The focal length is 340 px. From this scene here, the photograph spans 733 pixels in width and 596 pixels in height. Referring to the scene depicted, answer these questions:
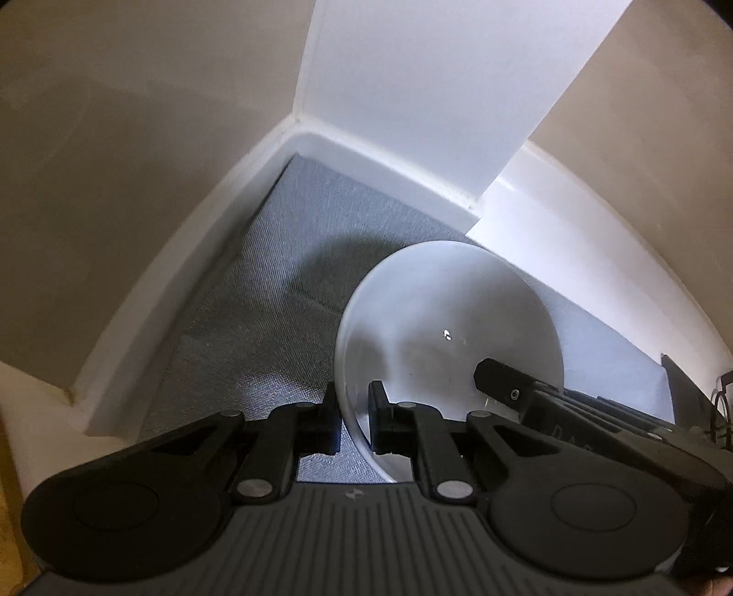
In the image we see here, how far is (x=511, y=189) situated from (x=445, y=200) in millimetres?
161

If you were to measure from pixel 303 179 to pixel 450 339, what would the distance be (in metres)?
0.142

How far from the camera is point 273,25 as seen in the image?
115 mm

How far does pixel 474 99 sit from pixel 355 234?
11.7 centimetres

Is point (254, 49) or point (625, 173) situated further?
point (625, 173)

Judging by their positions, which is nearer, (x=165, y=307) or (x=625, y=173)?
(x=165, y=307)

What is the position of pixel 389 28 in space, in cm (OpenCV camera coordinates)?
(1.5, -15.5, 14.2)

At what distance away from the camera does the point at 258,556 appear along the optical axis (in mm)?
41

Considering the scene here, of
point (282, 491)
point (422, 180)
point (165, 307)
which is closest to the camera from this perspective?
point (282, 491)

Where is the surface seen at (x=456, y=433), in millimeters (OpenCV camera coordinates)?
(27, 36, 91)

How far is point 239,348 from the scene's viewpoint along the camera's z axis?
6.98 inches

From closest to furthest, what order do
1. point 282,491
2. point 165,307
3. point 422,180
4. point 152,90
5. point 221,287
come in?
point 282,491, point 152,90, point 165,307, point 221,287, point 422,180

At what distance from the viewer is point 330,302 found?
205 mm

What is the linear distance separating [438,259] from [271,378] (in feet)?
0.362

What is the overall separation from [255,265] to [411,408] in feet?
0.427

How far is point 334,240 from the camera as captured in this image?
0.709 ft

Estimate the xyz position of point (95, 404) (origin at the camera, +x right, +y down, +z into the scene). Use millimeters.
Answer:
(-118, 43, 111)

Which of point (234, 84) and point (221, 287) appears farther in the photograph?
point (221, 287)

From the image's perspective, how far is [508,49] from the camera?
0.428 ft

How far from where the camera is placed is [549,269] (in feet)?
0.979

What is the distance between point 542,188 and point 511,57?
0.723 ft

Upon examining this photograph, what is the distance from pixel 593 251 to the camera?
34.3 cm

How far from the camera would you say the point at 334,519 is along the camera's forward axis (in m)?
0.052
